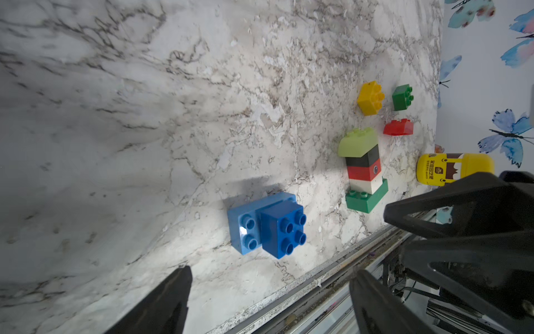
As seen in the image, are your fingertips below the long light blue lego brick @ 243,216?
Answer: Yes.
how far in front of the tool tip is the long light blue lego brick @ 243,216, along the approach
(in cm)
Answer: That'd be 5.2 cm.
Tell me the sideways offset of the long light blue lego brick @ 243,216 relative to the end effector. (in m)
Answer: About 0.020 m left, I think.
